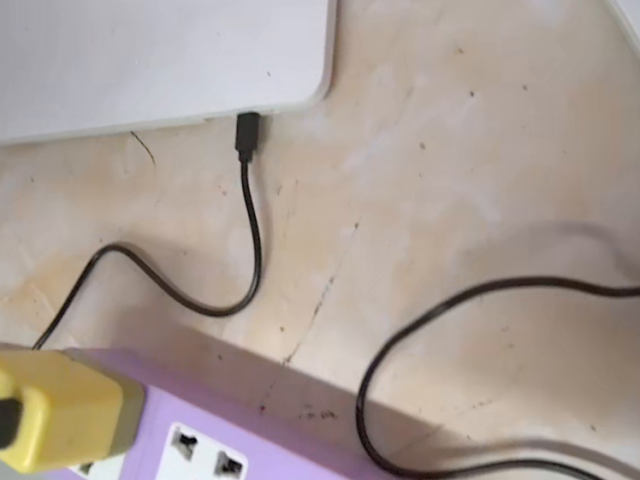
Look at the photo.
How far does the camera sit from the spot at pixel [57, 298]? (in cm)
26.8 centimetres
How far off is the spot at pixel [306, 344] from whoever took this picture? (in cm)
21.6 centimetres
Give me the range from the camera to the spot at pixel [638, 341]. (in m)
0.177 metres
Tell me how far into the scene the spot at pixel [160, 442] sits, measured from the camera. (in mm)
197 millimetres
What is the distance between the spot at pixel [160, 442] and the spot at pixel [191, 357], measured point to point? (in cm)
4.4 centimetres
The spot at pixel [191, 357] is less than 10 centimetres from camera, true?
no
